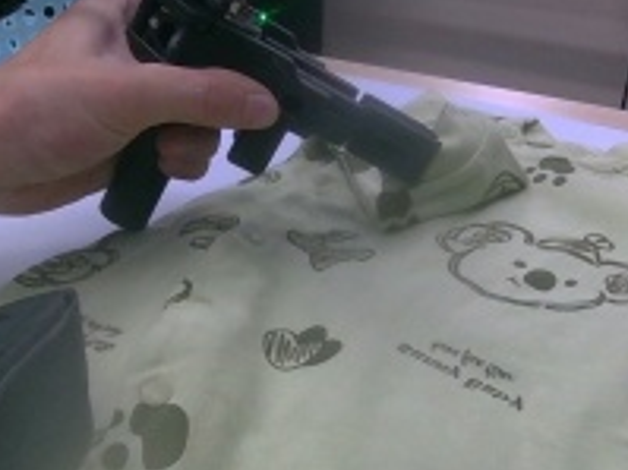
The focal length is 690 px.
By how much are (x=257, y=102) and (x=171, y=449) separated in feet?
0.455

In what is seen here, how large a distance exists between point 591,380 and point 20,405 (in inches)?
7.85

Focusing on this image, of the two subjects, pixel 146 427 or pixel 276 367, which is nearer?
pixel 146 427

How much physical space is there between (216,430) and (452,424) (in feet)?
0.242

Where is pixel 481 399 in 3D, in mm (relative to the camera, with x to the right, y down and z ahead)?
(56, 54, 223)

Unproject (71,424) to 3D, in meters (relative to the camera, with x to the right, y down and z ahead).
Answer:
(-0.029, 0.022, 0.081)

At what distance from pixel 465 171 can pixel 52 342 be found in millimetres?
280

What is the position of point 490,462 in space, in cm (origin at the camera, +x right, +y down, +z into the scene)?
(5.3, 6.7, 19.8)

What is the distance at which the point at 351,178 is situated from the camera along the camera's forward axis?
0.356 m

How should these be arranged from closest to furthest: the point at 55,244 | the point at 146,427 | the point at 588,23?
the point at 146,427 → the point at 55,244 → the point at 588,23

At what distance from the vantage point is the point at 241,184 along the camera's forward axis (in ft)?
1.229

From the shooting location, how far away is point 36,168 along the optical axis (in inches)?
10.74

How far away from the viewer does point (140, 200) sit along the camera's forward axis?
0.305m

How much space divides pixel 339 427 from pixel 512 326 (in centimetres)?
8.3

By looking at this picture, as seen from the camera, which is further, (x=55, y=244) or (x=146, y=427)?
(x=55, y=244)

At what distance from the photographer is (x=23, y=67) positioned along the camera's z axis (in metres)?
0.268

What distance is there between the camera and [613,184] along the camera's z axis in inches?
13.50

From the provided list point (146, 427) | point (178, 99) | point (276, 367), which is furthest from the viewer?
point (178, 99)

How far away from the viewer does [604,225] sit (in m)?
0.318

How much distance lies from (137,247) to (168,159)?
4.8 centimetres

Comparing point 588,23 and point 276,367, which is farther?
point 588,23

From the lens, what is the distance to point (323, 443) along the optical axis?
20.8 centimetres

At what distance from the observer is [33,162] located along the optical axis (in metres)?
0.271
